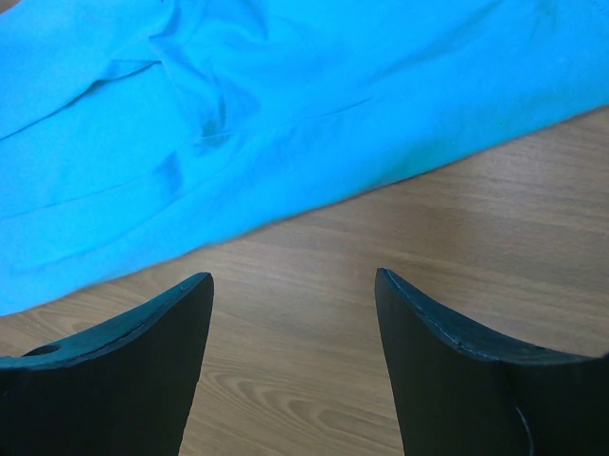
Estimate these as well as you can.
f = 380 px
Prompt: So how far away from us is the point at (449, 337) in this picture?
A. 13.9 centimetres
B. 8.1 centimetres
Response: B. 8.1 centimetres

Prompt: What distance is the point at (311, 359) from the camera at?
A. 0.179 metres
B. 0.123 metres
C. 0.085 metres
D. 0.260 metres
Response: D. 0.260 metres

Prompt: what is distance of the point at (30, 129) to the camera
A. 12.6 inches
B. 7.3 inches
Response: A. 12.6 inches

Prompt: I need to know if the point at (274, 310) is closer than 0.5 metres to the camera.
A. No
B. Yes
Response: B. Yes

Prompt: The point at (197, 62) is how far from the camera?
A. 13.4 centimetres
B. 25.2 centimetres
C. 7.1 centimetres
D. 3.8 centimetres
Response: B. 25.2 centimetres

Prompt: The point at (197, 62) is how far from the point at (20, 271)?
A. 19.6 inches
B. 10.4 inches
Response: B. 10.4 inches

